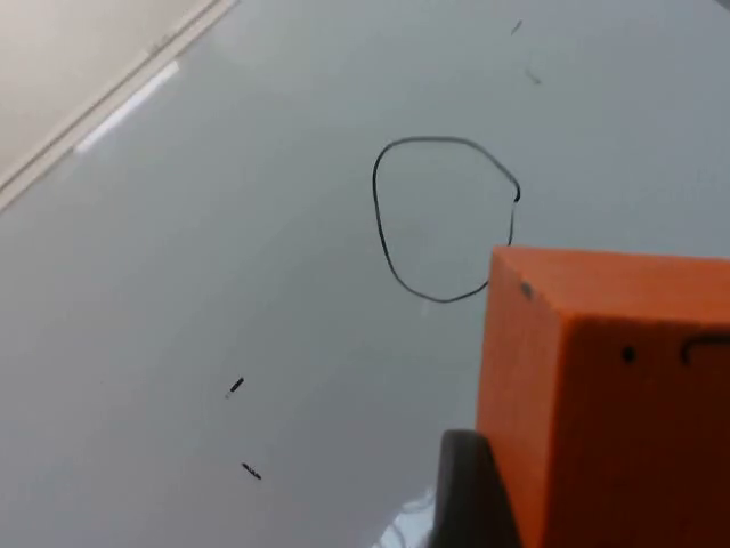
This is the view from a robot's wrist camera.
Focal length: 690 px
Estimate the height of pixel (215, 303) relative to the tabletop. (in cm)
0.0 cm
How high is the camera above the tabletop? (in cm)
38.0 cm
